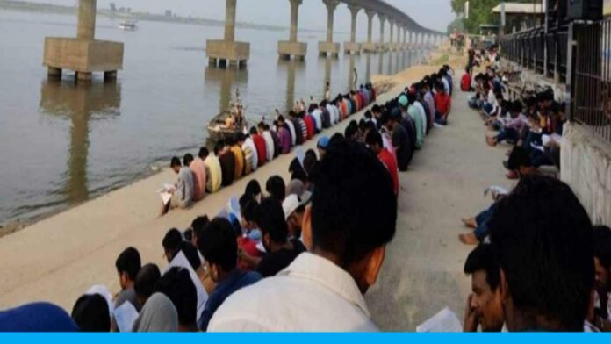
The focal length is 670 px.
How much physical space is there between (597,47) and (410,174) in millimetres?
3987

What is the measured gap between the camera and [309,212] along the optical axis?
2.00 m

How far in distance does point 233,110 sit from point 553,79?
10291 mm

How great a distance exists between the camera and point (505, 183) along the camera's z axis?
30.8 ft

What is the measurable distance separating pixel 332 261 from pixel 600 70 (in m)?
5.66

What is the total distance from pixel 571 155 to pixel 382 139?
6.76ft

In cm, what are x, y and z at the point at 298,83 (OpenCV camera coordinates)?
(-55, -654, 4991)

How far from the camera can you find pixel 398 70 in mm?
73938

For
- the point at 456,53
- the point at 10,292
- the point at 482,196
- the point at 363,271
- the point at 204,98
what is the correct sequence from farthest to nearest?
the point at 456,53 > the point at 204,98 > the point at 482,196 > the point at 10,292 > the point at 363,271

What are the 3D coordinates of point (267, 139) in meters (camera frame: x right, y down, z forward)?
(-0.78, -0.65, 13.70)

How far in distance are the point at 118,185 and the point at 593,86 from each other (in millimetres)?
11586

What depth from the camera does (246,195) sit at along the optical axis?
22.6ft

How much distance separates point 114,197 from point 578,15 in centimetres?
901

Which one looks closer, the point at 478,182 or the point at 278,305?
the point at 278,305

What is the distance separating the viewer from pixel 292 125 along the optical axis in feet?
51.0

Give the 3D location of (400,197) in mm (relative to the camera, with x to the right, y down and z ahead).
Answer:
(1239, 325, 8758)

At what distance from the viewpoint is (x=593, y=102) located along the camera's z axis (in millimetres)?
6699

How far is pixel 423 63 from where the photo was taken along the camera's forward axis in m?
70.6

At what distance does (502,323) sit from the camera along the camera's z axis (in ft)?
8.51

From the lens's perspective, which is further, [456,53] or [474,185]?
[456,53]

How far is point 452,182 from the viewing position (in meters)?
9.65

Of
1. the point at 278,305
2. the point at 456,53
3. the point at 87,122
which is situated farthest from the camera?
the point at 456,53

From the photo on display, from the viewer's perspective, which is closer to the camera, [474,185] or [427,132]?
[474,185]
